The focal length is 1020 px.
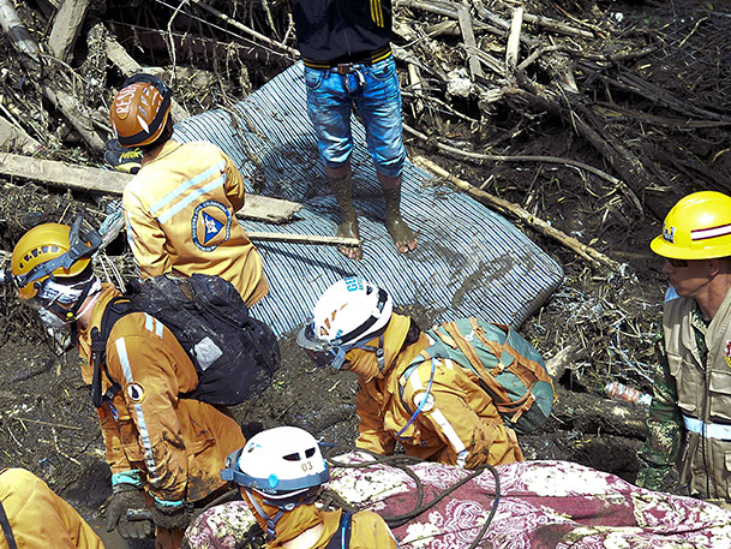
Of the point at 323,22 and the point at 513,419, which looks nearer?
the point at 513,419

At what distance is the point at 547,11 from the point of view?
8383mm

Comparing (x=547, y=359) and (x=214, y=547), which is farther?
(x=547, y=359)

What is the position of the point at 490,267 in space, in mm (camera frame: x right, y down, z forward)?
(757, -42, 6266)

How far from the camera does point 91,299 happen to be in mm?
4220

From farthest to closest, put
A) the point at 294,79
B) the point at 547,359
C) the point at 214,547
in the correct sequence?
the point at 294,79, the point at 547,359, the point at 214,547

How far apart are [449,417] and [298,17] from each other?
290 cm

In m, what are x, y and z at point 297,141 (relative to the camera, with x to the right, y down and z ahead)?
(-0.49, -0.94, 7.19)

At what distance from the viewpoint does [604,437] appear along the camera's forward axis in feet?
17.8

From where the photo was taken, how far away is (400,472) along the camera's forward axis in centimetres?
412

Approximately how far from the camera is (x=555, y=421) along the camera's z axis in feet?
17.8

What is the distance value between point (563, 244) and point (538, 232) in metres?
0.20

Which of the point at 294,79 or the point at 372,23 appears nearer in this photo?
the point at 372,23

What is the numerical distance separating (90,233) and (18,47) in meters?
3.61

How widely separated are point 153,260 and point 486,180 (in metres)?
3.04

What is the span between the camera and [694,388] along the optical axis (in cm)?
398

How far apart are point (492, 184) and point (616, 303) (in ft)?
4.47

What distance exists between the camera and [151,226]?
182 inches

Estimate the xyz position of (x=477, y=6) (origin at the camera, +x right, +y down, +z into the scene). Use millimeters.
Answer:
(851, -2053, 7946)

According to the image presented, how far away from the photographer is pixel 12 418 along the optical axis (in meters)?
5.92

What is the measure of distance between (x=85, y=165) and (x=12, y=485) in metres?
4.12

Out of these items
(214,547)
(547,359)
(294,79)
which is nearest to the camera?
(214,547)

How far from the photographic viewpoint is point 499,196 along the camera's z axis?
702cm
